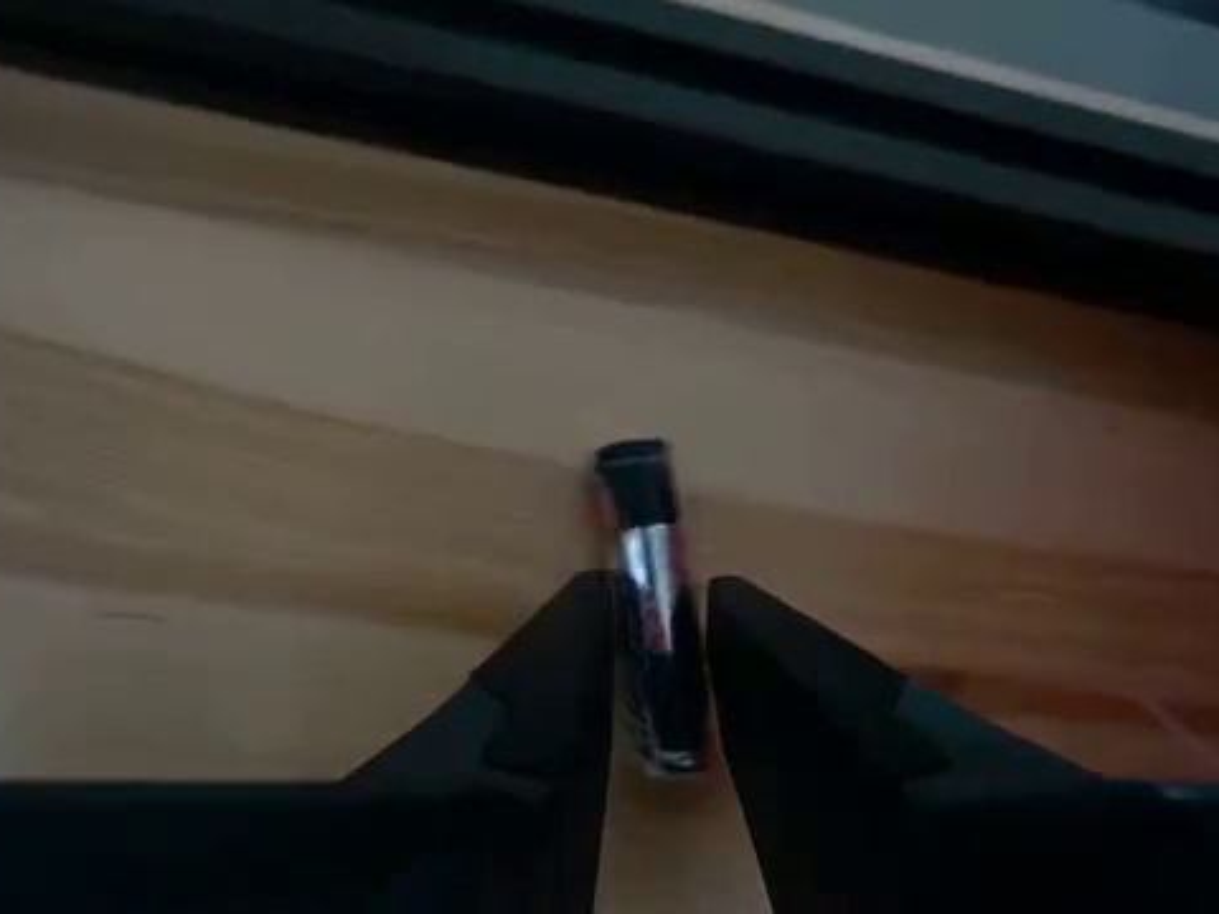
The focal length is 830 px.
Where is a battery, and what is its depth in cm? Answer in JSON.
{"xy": [646, 572], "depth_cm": 10.7}
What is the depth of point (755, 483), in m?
0.119
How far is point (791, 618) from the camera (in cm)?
8.9
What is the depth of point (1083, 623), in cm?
12.3
